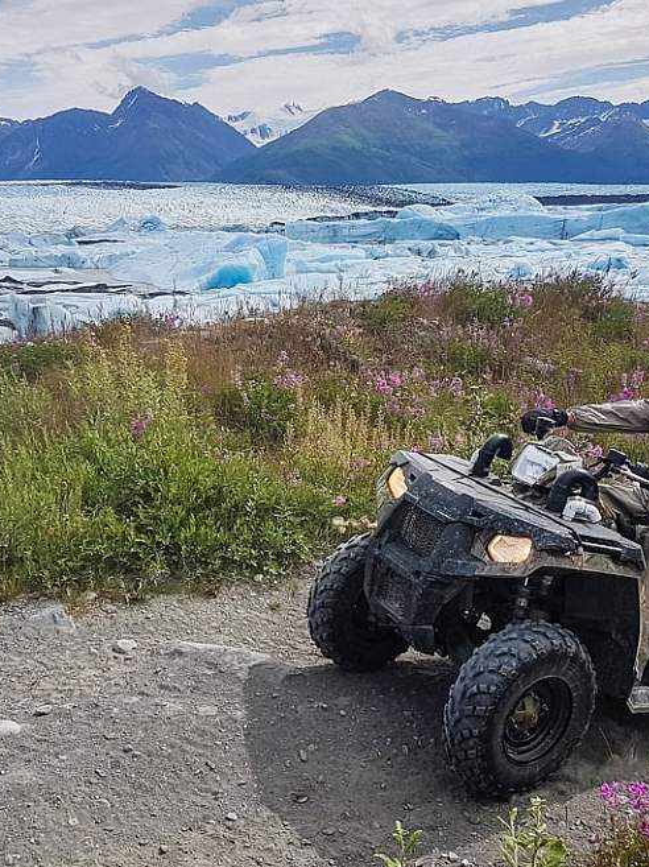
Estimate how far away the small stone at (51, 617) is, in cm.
475.4
